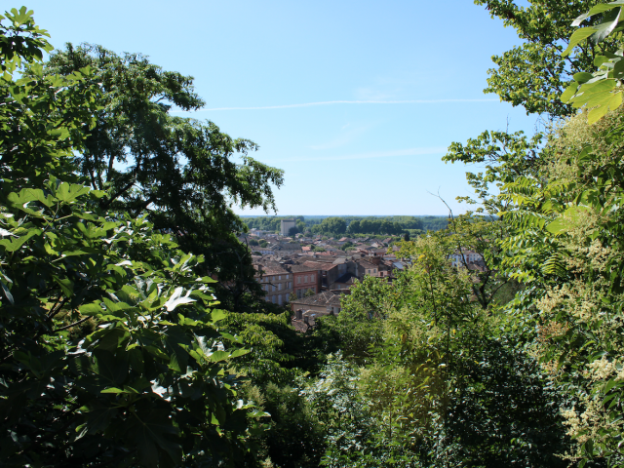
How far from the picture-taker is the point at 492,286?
1658 cm

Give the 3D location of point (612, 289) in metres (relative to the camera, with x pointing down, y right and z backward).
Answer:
(0.42, 2.29, -2.72)

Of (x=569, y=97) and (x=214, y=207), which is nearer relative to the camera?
(x=569, y=97)

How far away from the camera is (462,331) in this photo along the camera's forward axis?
4551 mm

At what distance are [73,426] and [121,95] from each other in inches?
623

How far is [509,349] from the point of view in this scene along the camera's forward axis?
4.88 meters

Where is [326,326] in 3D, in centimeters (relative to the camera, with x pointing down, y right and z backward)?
(501, 77, -1941)

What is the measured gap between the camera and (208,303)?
7.98 feet

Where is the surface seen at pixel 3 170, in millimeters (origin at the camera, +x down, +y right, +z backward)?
(-512, -2472, -2859)

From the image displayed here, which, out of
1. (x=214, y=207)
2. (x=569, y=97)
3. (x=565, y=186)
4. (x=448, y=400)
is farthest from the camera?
(x=214, y=207)

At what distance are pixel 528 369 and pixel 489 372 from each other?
0.49 m

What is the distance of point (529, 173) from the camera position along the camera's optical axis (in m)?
6.15

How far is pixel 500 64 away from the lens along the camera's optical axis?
12.6 meters

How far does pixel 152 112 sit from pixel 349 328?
13.5 m

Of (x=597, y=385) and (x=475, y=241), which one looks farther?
(x=475, y=241)

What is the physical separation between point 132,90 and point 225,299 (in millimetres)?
9887

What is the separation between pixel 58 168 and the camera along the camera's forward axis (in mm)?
3240

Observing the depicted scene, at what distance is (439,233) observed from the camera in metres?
5.56

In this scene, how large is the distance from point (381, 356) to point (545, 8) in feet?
36.8

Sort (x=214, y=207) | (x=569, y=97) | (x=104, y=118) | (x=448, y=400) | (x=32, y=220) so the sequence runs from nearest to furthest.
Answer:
(x=569, y=97), (x=32, y=220), (x=448, y=400), (x=104, y=118), (x=214, y=207)

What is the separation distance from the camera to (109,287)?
2223 mm

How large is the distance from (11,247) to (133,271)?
1.03 meters

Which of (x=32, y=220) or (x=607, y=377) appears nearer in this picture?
(x=32, y=220)
